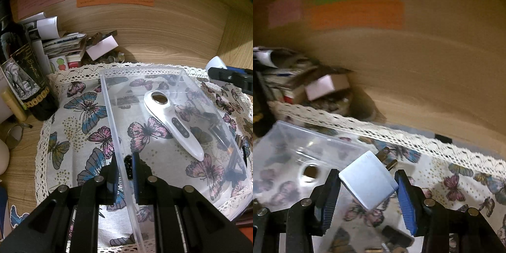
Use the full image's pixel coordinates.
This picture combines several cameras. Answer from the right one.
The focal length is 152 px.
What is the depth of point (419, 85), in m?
0.281
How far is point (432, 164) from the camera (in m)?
0.250
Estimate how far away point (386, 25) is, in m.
0.222
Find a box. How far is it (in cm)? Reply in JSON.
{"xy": [292, 146], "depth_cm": 26.2}
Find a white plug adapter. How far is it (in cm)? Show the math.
Position in the image: (368, 182)
Edge pixels: (352, 195), (385, 167)
Span in pixels = sqrt((385 - 352)**2 + (195 - 167)**2) = 43 px
True span ~ 3.1 cm
Distance = focal length * true span / span in pixels = 152 * 3.1 / 43 = 11.0 cm
